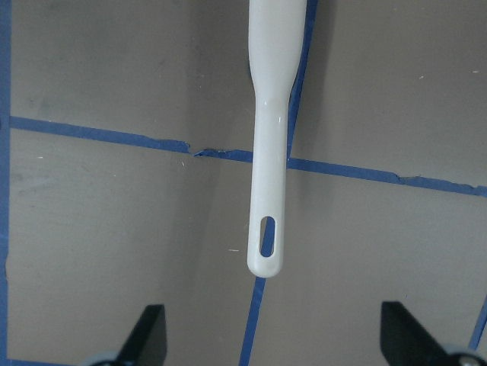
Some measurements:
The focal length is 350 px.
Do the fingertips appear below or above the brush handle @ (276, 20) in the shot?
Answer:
below
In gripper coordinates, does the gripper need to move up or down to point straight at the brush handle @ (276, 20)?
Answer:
up
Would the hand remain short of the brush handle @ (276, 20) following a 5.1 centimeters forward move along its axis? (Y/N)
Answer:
Y
